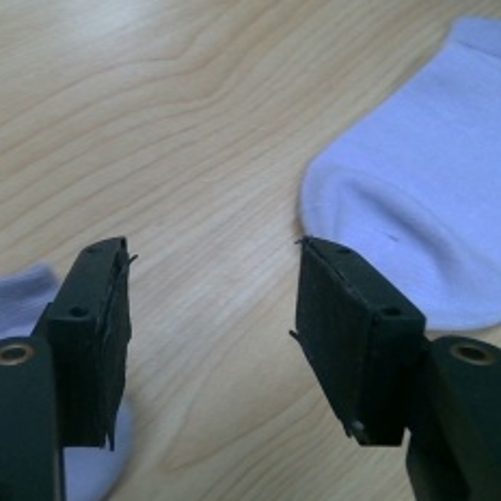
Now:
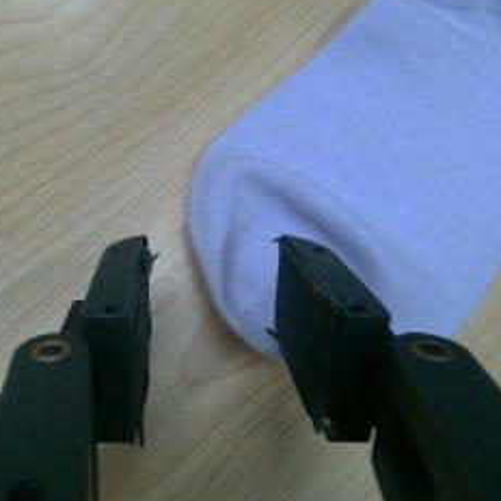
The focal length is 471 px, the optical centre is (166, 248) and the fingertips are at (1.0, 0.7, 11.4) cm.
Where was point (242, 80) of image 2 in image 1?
[335, 111]
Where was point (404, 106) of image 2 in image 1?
[469, 136]
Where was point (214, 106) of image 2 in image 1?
[314, 130]
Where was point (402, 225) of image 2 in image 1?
[470, 227]
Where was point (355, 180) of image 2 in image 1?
[431, 191]
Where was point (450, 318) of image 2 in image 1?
out of view
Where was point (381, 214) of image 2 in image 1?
[453, 218]
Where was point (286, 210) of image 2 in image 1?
[377, 210]
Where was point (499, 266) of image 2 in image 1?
out of view
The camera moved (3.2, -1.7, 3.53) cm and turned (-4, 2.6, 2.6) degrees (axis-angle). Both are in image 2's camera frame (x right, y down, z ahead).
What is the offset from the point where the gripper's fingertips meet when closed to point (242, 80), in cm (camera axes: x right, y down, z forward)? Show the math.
Match in image 1: (335, 111)
Lens distortion: small
With the camera's turn undone = (335, 111) rotated by (4, -2.6, -2.6) degrees = (308, 70)
Shift in x = 308 − 242 = 66 px
Pixels from centre = 308 − 166 = 142 px
Depth = (focal length × move right − pixels from centre × move ahead) / shift = (471 × 3.2 − 142 × 3.53) / 66 = (1507.2 − 501.26) / 66 = 1005.94 / 66 = 15.2 cm
Right of the camera = (x − centre x) × depth / focal length = (242 − 166) × 15.2 / 471 = 2.5 cm
Down from the camera = (y − centre y) × depth / focal length = (80 − 248) × 15.2 / 471 = -5.4 cm
From the fingertips = (right, down, depth) − fingertips = (2.5, -5.4, 15.2) − (1.0, 0.7, 11.4) = (1.5, -6.1, 3.8) cm
Between the fingers? no
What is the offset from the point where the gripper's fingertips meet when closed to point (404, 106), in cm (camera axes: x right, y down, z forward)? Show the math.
Match in image 1: (469, 136)
Lens distortion: small
With the camera's turn undone = (469, 136) rotated by (4, -2.6, -2.6) degrees = (439, 91)
Shift in x = 439 − 404 = 35 px
Pixels from centre = 439 − 166 = 273 px
Depth = (focal length × move right − pixels from centre × move ahead) / shift = (471 × 3.2 − 273 × 3.53) / 35 = (1507.2 − 963.69) / 35 = 543.51 / 35 = 15.5 cm
Right of the camera = (x − centre x) × depth / focal length = (404 − 166) × 15.5 / 471 = 7.8 cm
Down from the camera = (y − centre y) × depth / focal length = (106 − 248) × 15.5 / 471 = -4.7 cm
From the fingertips = (right, down, depth) − fingertips = (7.8, -4.7, 15.5) − (1.0, 0.7, 11.4) = (6.8, -5.4, 4.1) cm
Between the fingers? no
